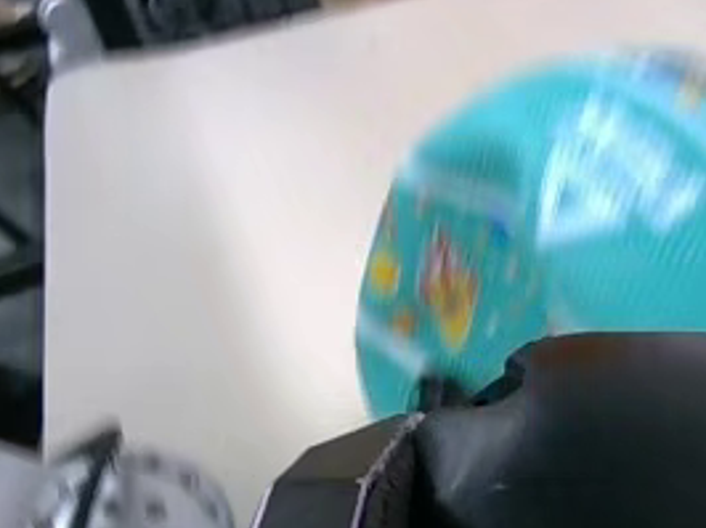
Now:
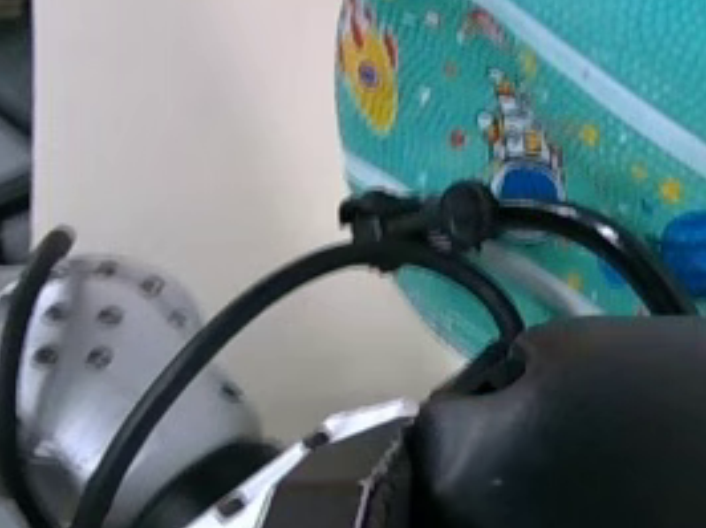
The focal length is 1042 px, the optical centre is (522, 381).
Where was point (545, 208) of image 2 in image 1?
hidden
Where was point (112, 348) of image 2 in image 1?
out of view
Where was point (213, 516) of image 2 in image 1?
out of view
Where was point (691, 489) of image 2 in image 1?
on the gripper
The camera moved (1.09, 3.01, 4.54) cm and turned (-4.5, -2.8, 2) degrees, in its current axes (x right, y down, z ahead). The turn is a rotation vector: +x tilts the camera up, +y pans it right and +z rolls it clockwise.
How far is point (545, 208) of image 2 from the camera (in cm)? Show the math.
In image 1: hidden, so can't triangulate
Depth by eye ≈ 21.7 cm
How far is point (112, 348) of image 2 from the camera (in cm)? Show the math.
In image 1: out of view, so can't triangulate
Depth by eye ≈ 25.1 cm
